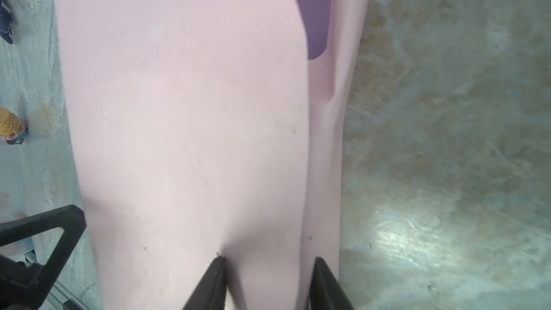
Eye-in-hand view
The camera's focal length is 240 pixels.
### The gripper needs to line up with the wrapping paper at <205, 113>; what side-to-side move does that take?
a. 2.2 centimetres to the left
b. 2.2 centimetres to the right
a

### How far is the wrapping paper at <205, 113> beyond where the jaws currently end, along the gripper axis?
1.1 centimetres

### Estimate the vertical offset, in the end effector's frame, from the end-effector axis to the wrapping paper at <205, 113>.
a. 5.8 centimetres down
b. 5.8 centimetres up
b

